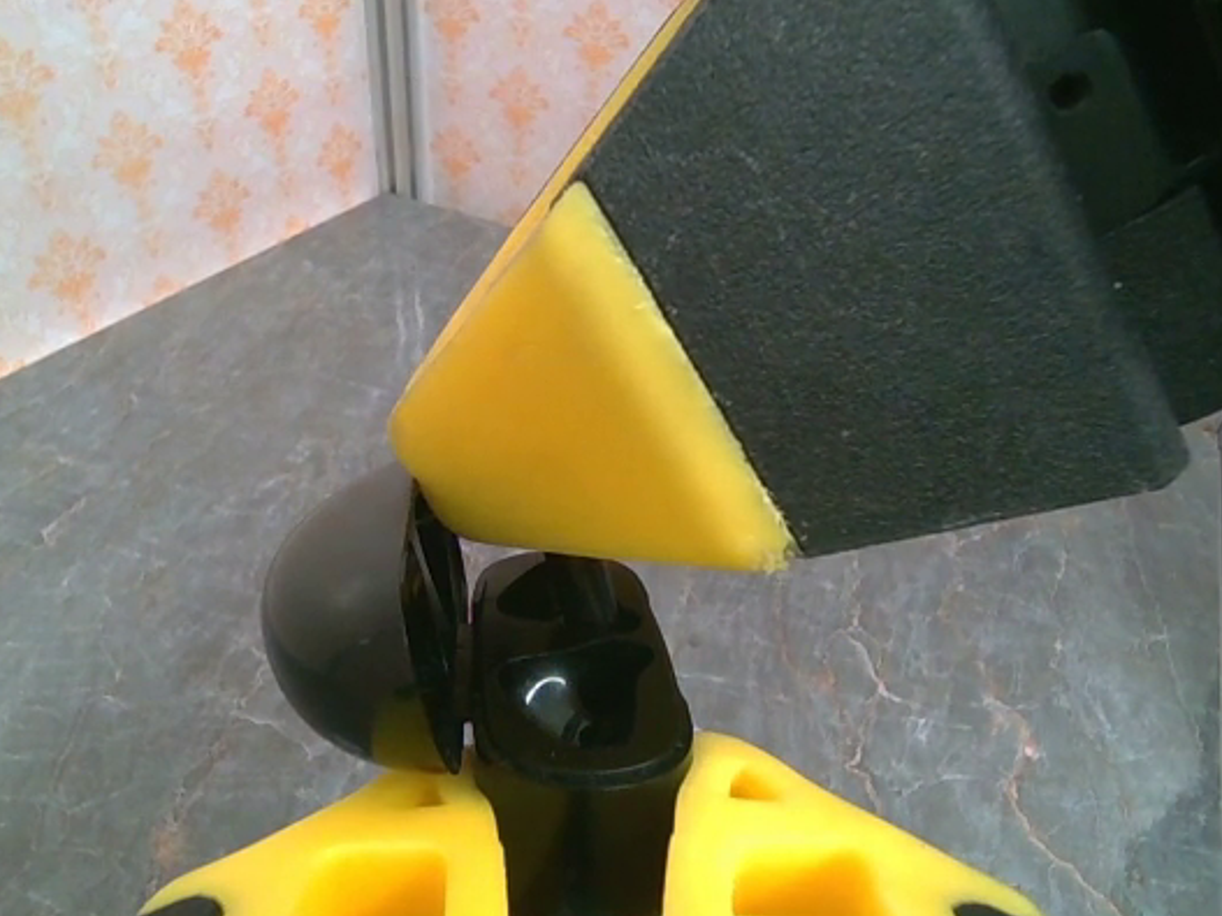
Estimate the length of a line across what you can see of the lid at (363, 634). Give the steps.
Real size ≈ 2.6 cm
Opposite edges: (360, 754), (368, 473)
Size in the image = √((368 − 360)² + (754 − 473)²) = 281 px
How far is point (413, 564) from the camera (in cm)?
7.8
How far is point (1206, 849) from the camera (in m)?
0.364
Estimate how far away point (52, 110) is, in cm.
58.9
